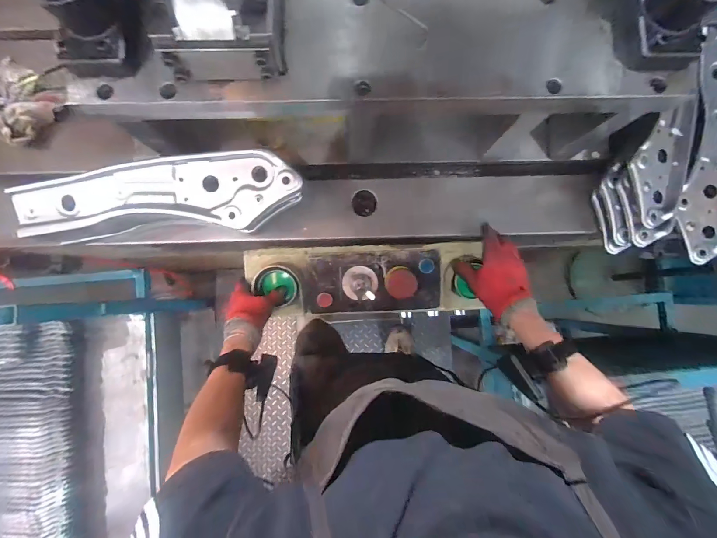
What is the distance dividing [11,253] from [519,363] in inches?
37.38

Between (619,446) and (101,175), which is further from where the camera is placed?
(101,175)

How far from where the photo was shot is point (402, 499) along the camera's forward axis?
0.710ft

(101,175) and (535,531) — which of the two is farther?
(101,175)

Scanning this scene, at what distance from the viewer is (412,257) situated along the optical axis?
64.8cm

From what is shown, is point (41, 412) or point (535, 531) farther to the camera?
point (41, 412)

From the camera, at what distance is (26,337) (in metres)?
0.843

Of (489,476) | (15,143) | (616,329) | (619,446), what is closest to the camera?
(489,476)

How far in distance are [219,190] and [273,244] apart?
15.9 cm

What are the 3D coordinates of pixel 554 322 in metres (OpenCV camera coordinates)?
(0.992, 0.269, 1.650)

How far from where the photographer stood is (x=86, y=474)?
97.3 cm

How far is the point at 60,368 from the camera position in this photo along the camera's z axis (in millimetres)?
930

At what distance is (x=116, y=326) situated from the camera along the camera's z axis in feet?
3.405

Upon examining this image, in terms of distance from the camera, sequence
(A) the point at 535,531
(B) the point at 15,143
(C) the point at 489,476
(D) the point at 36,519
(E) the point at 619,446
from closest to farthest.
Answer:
(A) the point at 535,531 → (C) the point at 489,476 → (E) the point at 619,446 → (B) the point at 15,143 → (D) the point at 36,519

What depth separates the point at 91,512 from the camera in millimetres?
961

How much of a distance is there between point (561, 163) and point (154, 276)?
1911mm

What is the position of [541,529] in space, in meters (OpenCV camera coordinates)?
(0.110, 0.157, 0.195)

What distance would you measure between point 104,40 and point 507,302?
610mm

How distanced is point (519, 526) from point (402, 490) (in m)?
0.072

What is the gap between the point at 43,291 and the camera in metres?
0.895

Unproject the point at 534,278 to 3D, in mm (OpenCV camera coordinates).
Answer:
(1057, 56, 1955)

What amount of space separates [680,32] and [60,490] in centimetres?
160.2

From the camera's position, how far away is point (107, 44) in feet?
1.226
